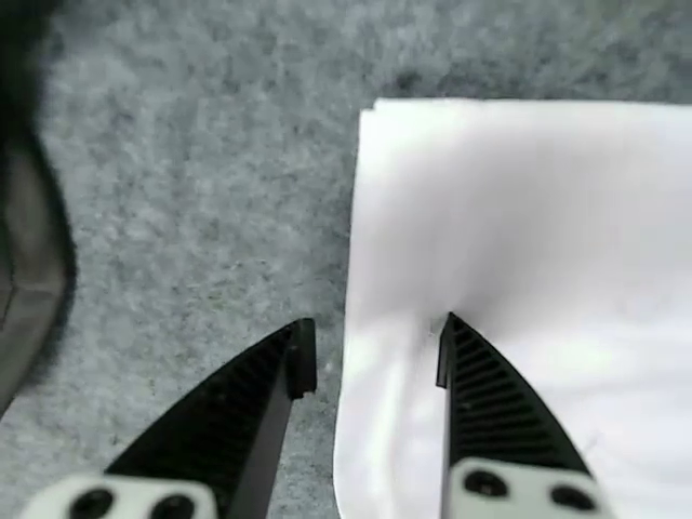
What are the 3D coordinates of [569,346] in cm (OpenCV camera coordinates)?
(6.1, 2.4, 12.8)

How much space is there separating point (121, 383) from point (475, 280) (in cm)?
10.4

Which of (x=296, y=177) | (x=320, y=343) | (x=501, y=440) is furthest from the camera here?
(x=320, y=343)

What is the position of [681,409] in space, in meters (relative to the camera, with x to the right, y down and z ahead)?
(0.100, 0.045, 0.141)

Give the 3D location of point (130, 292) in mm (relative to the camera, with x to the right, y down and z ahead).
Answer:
(-51, 10, 126)

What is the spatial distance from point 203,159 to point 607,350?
4.42 inches

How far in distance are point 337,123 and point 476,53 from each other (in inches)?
1.17

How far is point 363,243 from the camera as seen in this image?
0.377 ft

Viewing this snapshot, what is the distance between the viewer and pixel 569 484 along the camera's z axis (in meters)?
0.074

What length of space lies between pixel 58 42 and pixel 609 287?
0.431 feet

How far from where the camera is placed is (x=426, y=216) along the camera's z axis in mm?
111

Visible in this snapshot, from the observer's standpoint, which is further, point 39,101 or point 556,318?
point 556,318

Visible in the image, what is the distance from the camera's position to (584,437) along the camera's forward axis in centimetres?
14.6

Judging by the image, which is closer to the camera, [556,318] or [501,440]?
[501,440]

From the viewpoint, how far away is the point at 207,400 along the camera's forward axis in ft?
0.316

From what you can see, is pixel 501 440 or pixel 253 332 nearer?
pixel 501 440

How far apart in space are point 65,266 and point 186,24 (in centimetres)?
6.6

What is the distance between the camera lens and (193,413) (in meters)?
0.093

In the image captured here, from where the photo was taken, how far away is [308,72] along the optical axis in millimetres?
96

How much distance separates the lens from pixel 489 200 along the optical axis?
108 mm

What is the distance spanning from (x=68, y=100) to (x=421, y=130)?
0.072 meters

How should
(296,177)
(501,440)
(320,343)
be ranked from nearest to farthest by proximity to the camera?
(501,440) < (296,177) < (320,343)

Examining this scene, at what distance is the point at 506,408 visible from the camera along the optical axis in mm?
93
